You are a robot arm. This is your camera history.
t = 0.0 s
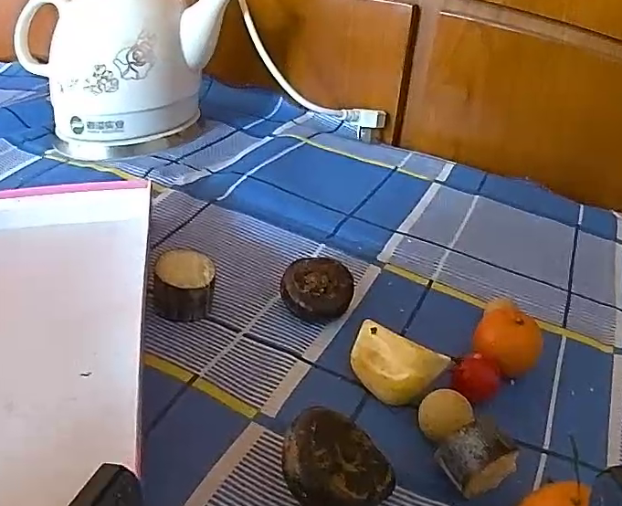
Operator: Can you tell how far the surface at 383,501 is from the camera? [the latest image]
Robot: About 8.9 in.
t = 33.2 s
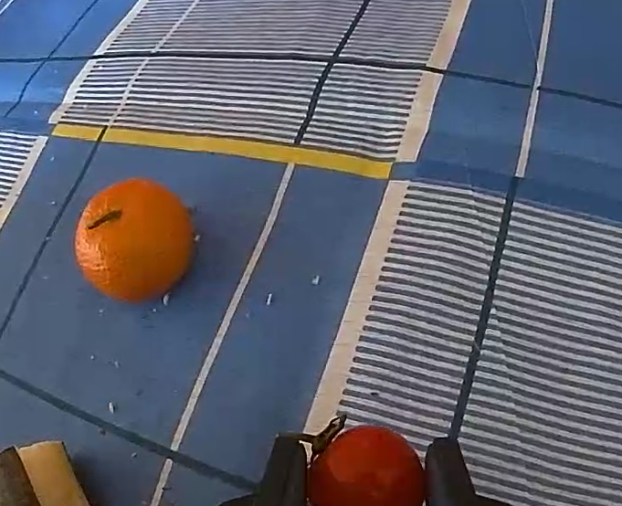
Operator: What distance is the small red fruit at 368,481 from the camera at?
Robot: About 4.2 in.
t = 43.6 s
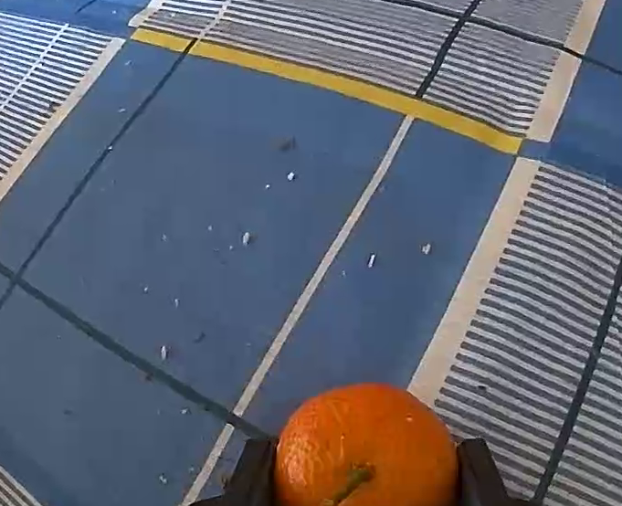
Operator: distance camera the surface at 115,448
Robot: About 5.6 in.
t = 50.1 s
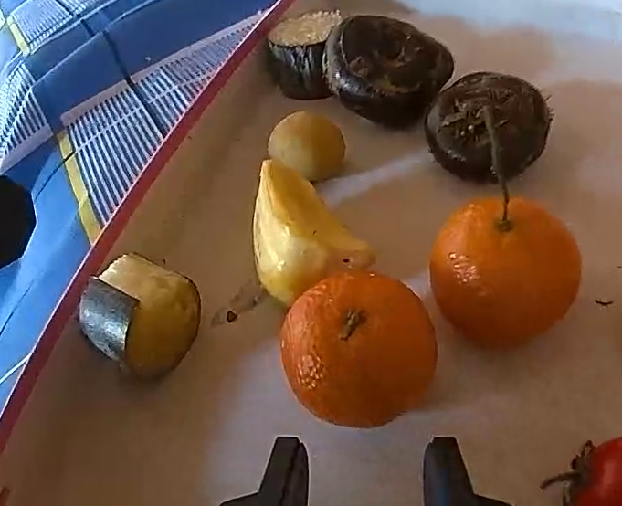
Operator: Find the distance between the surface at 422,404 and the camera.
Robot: About 5.9 in.
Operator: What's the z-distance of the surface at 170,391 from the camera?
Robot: About 6.7 in.
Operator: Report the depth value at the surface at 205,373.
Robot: About 6.7 in.
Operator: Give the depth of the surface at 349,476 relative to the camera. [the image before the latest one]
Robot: About 3.8 in.
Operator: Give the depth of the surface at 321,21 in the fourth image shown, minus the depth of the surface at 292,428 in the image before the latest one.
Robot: 4.9 in.
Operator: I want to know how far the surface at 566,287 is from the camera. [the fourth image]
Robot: About 5.2 in.
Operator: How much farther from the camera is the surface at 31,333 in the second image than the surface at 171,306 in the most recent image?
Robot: 1.3 in.
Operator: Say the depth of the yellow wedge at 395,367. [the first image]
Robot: About 10.4 in.
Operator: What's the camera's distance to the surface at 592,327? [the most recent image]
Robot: About 5.9 in.
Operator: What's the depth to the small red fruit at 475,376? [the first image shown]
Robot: About 10.8 in.
